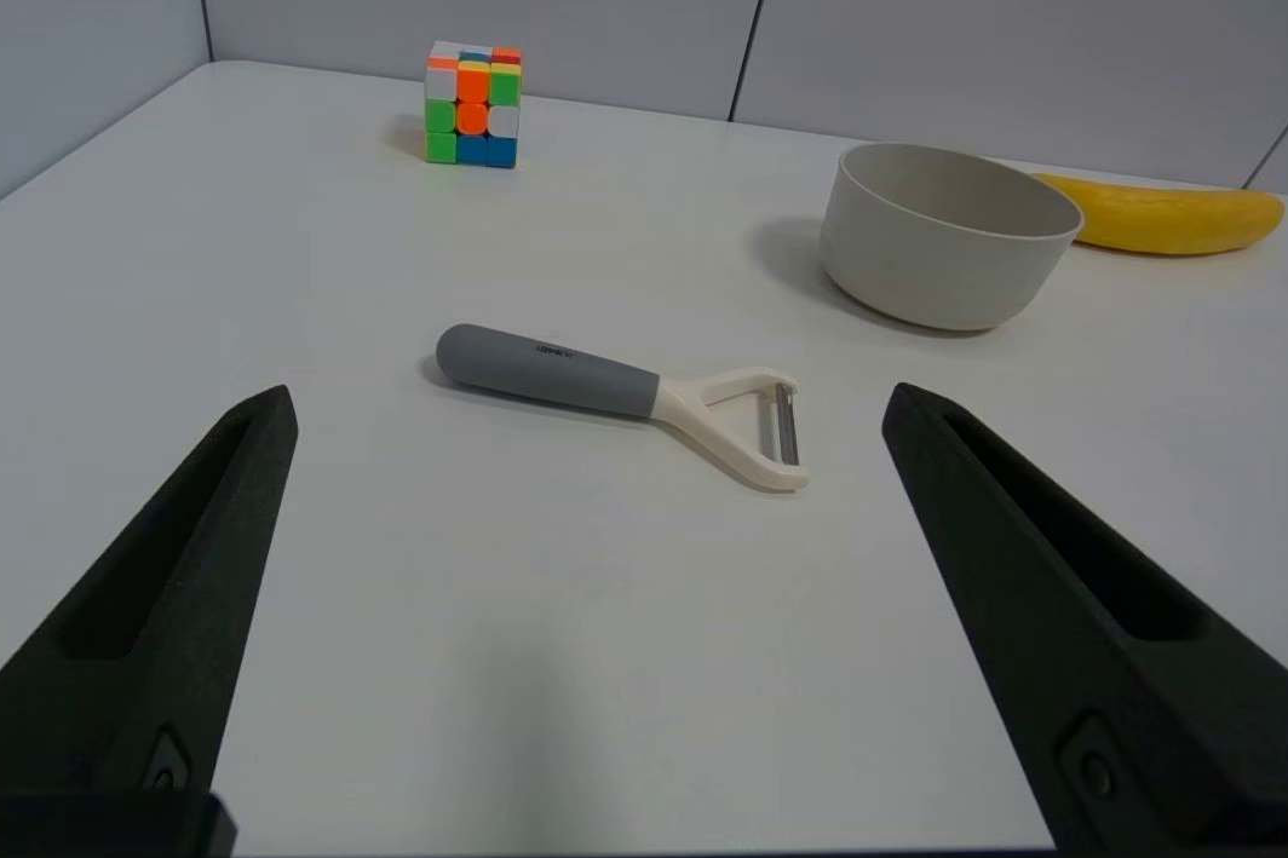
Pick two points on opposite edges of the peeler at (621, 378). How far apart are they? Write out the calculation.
Actual size ≈ 13.7 cm
Edge pixels: (462, 323), (795, 438)
Size in the image = √((795 - 462)² + (438 - 323)²) = 352 px
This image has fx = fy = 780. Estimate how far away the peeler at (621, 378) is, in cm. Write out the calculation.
Depth = focal length × actual size / size in the image = 780 × 13.7 / 352 = 30.4 cm
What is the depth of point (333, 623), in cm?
22.0
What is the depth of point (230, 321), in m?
0.327
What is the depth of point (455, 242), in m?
0.401
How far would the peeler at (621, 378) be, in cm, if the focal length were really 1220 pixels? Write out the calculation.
Depth = focal length × actual size / size in the image = 1220 × 13.7 / 352 = 47.5 cm
